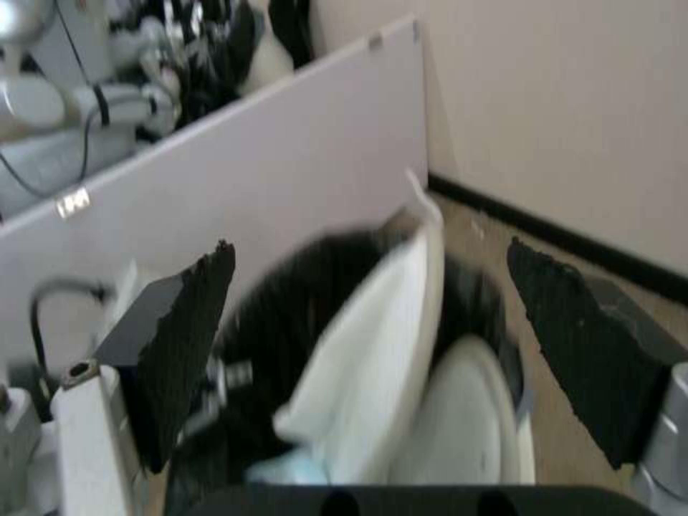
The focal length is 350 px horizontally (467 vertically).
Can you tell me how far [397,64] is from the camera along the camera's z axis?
876 millimetres

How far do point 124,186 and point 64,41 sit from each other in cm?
45.1

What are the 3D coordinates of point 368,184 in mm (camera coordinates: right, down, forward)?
(61, -148, 927)

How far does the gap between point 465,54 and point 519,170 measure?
0.827 ft

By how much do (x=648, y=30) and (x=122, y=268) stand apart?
3.144 ft

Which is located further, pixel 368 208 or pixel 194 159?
pixel 368 208

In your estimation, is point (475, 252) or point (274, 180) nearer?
point (274, 180)

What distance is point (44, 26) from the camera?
73.5cm

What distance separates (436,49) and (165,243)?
73.4 cm

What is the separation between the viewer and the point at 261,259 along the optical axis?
2.603ft

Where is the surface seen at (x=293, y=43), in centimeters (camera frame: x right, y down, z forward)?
(-18.5, -57.5, 123.5)

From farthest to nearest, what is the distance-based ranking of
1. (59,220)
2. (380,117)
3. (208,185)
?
(380,117), (208,185), (59,220)

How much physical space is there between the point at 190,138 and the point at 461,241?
72.7 centimetres

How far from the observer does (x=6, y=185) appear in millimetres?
809

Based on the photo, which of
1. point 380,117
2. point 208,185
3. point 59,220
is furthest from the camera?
point 380,117

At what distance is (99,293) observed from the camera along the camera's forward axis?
2.003ft

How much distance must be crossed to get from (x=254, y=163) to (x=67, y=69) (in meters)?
0.517

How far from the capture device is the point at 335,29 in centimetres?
115.9

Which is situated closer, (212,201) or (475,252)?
(212,201)

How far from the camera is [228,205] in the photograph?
711 millimetres

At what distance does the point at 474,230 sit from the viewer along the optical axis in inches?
39.68

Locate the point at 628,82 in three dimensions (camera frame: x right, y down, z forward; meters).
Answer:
(0.514, -0.241, 0.633)

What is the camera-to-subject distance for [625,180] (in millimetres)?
697
